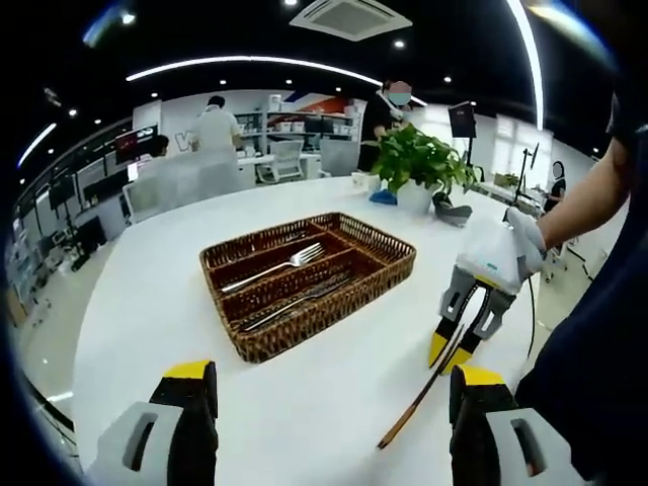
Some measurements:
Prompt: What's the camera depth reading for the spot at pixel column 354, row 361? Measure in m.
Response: 0.241

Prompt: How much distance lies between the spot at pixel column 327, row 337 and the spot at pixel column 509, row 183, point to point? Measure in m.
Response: 4.129

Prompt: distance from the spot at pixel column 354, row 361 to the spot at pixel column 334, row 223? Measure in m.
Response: 0.377

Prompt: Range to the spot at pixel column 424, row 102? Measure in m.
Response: 3.833

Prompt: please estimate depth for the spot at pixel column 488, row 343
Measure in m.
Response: 0.255

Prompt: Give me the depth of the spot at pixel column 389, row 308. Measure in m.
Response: 0.324

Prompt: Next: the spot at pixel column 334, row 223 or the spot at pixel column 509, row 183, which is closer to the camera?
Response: spot at pixel column 334, row 223

